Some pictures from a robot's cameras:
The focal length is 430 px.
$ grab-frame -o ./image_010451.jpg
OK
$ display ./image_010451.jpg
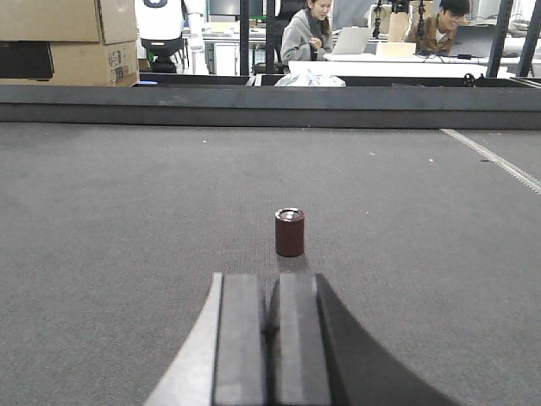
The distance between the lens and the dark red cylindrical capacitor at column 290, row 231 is 0.42 metres.
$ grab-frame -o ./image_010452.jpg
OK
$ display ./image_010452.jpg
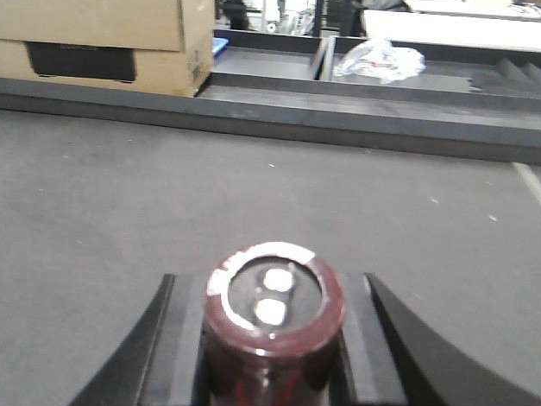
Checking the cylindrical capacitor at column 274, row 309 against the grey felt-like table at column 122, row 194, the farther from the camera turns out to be the grey felt-like table.
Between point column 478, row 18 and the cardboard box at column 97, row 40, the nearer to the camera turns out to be the cardboard box at column 97, row 40.
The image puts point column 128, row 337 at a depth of 0.09 metres.
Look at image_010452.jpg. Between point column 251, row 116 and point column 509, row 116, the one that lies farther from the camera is point column 509, row 116.
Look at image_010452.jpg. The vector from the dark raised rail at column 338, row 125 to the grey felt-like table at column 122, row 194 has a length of 0.44 metres.
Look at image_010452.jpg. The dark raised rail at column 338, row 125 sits 0.88 metres from the camera.
